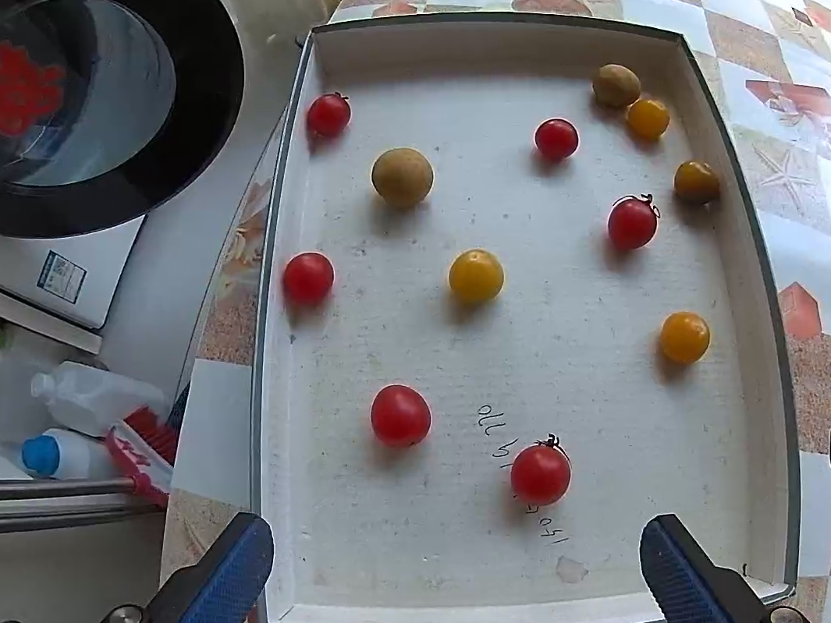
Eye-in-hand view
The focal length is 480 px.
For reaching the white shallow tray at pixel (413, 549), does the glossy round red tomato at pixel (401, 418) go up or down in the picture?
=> down
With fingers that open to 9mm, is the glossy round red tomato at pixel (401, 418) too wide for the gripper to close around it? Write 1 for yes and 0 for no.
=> 1
